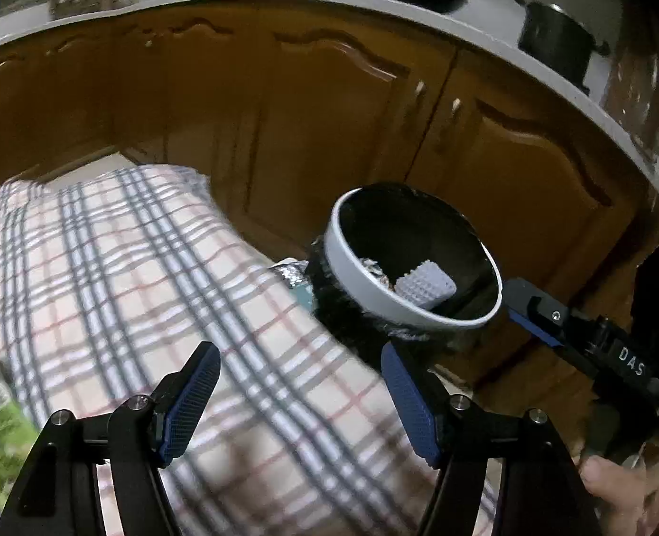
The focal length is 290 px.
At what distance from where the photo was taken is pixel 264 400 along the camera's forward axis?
168 millimetres

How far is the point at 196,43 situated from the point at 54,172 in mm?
981

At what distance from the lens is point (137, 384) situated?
145 mm

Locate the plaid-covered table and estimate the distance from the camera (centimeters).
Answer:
[123, 252], 20.7 centimeters

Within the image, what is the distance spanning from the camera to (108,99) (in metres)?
0.923

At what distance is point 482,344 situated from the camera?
0.674 meters

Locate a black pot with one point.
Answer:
(553, 37)

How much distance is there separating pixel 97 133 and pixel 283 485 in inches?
62.81

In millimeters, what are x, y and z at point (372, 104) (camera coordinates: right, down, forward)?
(92, -321, 514)

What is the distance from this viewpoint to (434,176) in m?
0.534

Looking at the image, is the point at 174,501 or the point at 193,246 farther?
the point at 193,246

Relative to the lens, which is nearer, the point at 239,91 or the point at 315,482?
the point at 315,482

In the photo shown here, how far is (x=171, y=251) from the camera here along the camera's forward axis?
224 millimetres

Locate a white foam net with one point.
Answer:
[427, 286]

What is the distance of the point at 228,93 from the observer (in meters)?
0.658

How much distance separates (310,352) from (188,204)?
193mm

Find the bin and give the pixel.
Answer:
[350, 271]

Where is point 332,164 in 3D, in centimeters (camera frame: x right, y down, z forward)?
(1.0, -23.2, 63.7)

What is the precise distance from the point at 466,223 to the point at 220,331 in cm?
31.4

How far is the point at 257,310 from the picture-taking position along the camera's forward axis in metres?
0.203

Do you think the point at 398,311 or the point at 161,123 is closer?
the point at 398,311
